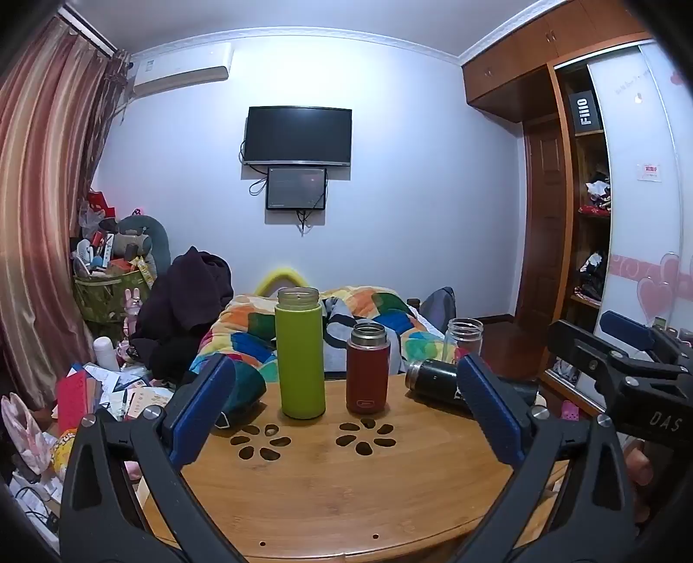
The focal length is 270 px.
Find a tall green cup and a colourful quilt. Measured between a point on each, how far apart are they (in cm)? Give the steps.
Tall green cup: pixel (299, 311), depth ≈ 31.4 cm
Colourful quilt: pixel (241, 333), depth ≈ 80.9 cm
Offset across the image ≈ 31.7 cm
Depth offset = 80.9 − 31.4 = 49.5 cm
Total distance = √(offset across the image² + depth offset²) = √(31.7² + 49.5²) = 58.8 cm
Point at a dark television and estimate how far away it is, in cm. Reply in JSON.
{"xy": [280, 134], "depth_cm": 158.5}
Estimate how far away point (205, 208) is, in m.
1.644
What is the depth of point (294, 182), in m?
1.679
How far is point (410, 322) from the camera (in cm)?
95.7
